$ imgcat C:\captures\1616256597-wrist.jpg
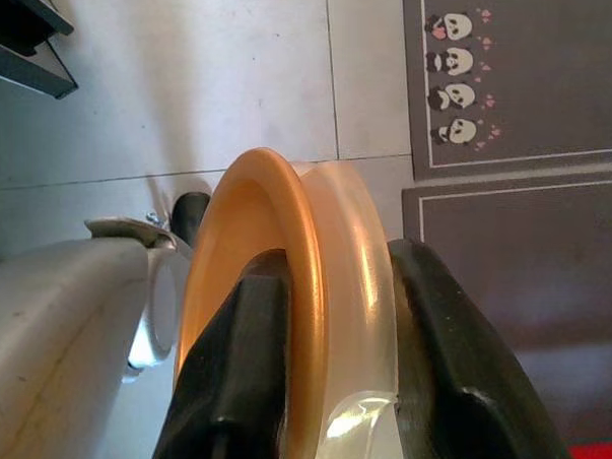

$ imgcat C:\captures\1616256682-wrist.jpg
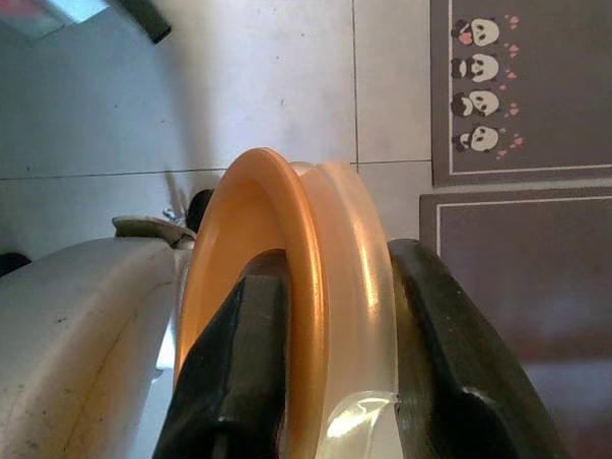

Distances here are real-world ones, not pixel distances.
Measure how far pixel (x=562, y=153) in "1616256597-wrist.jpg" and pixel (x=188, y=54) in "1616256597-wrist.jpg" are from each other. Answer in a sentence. In the real scene, pixel (x=562, y=153) in "1616256597-wrist.jpg" and pixel (x=188, y=54) in "1616256597-wrist.jpg" are separated by 58 cm, point to point.
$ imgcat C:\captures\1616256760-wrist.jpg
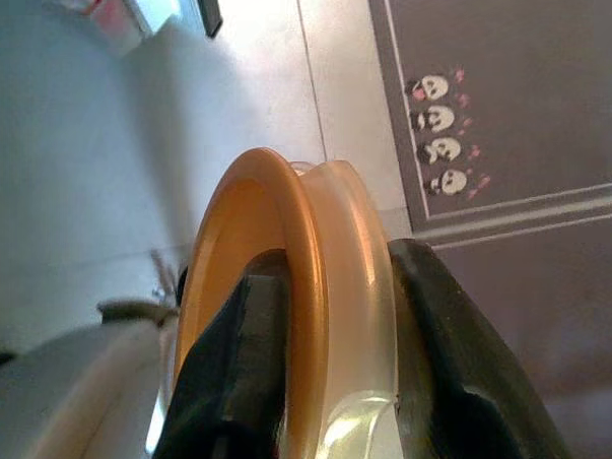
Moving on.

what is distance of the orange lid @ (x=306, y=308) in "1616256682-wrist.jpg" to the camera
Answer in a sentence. The estimated depth of the orange lid @ (x=306, y=308) in "1616256682-wrist.jpg" from the camera is 8 cm.
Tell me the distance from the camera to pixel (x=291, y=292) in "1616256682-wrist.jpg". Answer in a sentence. In camera coordinates, pixel (x=291, y=292) in "1616256682-wrist.jpg" has a depth of 8 cm.
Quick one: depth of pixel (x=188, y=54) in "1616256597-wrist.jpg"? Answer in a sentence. Measured from the camera, pixel (x=188, y=54) in "1616256597-wrist.jpg" is 57 cm away.
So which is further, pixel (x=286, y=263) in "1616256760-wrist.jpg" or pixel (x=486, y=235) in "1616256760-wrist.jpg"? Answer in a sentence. Of the two, pixel (x=286, y=263) in "1616256760-wrist.jpg" and pixel (x=486, y=235) in "1616256760-wrist.jpg", the farther is pixel (x=486, y=235) in "1616256760-wrist.jpg".
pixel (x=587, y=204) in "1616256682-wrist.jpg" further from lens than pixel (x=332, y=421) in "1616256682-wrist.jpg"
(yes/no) Yes.
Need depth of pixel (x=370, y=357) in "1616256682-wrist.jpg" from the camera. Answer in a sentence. Judging by eye, pixel (x=370, y=357) in "1616256682-wrist.jpg" is 8 cm from the camera.
